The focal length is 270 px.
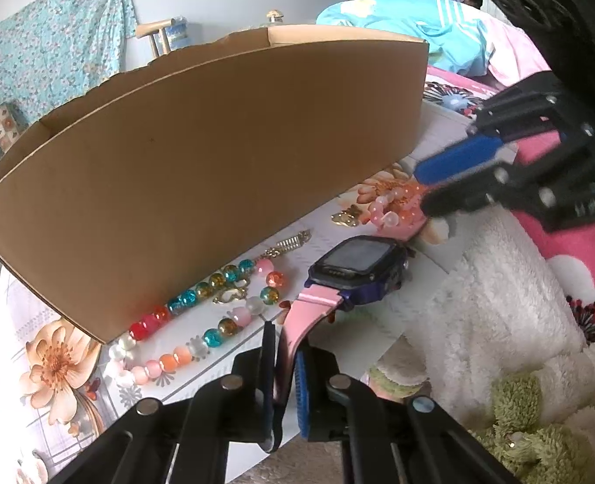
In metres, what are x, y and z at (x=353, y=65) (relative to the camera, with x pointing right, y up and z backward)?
(0.035, 0.105, -0.133)

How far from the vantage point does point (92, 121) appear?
0.067m

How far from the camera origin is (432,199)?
0.147 meters

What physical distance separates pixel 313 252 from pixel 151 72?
261 millimetres

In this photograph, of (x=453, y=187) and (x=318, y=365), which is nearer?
(x=318, y=365)

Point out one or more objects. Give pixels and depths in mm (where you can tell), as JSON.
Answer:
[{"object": "watch", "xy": [358, 265], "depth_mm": 135}, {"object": "teal patterned cloth", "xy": [57, 46]}, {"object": "cardboard box", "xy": [192, 168], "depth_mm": 110}, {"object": "white fluffy blanket", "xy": [494, 304], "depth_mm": 183}]

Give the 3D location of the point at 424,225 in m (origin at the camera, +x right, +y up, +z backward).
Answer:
(0.090, 0.013, -0.176)

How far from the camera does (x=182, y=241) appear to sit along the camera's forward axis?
129 millimetres

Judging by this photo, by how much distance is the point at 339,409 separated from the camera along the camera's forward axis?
7.8 cm

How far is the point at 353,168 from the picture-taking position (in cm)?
19.3

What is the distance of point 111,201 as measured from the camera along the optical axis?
0.091 metres

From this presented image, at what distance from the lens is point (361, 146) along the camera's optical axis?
0.183 metres

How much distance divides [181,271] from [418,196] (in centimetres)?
17.4

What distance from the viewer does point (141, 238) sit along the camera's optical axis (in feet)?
0.363

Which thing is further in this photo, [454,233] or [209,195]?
[454,233]

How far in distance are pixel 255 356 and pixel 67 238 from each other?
9.6 cm

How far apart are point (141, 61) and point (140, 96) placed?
2107 mm

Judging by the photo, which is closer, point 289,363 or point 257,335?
point 289,363
